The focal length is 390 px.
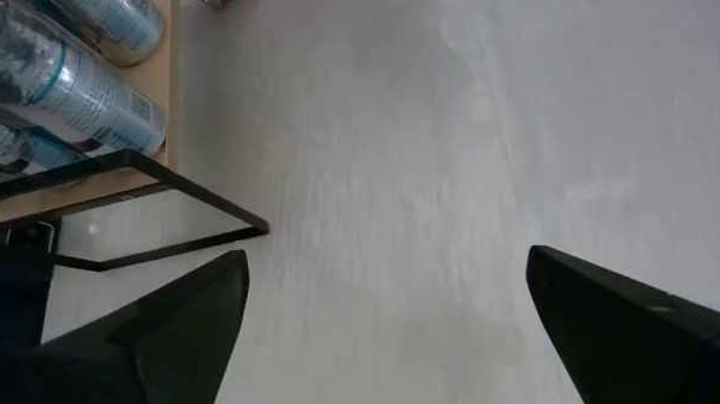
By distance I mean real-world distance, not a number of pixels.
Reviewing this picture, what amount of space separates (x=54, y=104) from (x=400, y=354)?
0.930 ft

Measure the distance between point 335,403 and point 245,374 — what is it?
0.09m

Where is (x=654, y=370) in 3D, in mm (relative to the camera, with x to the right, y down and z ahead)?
(53, 30, 69)

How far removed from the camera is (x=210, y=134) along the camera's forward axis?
43.3 centimetres

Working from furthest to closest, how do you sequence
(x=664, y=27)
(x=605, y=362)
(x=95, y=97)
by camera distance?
(x=664, y=27) → (x=95, y=97) → (x=605, y=362)

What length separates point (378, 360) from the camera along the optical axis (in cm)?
32.1

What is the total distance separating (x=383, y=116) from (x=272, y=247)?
0.551ft

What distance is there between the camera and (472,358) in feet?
1.00

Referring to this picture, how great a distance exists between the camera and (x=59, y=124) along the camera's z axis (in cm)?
19.3

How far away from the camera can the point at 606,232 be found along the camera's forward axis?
308mm

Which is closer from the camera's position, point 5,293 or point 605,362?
point 605,362

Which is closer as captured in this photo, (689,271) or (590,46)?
(689,271)

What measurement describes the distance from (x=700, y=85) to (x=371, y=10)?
0.31 m

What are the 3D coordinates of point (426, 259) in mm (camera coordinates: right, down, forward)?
(57, 49, 336)

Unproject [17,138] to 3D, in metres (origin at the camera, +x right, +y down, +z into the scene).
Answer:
(-0.190, -0.035, 0.210)

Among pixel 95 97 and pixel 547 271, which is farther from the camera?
pixel 95 97

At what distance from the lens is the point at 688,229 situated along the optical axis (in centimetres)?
29.6

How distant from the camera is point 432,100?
1.242 ft

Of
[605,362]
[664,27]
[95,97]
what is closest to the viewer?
[605,362]

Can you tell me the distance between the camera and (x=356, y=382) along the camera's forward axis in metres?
0.32

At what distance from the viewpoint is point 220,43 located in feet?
1.54

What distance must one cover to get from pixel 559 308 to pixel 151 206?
43.2 cm

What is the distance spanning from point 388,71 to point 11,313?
46.7 cm
